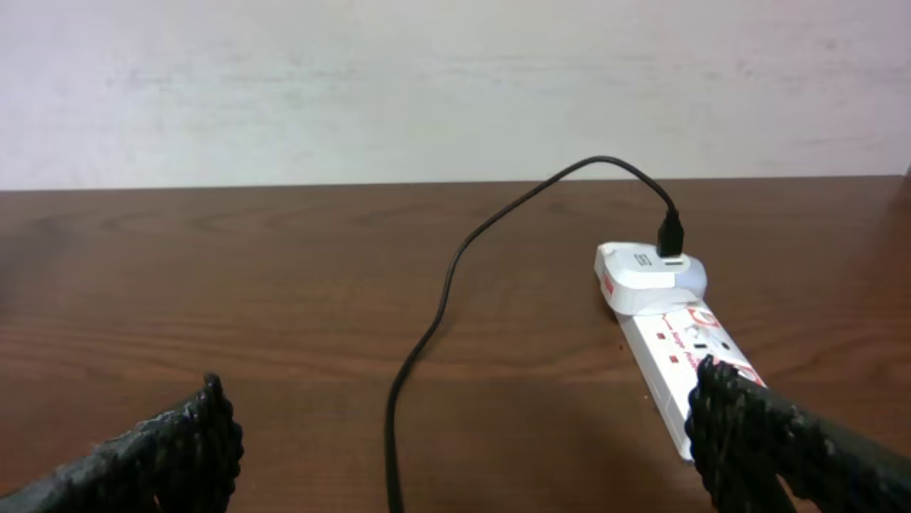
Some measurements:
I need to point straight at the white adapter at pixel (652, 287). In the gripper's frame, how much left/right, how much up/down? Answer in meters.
right: 0.14 / down: 0.08

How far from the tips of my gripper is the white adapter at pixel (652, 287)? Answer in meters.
0.27

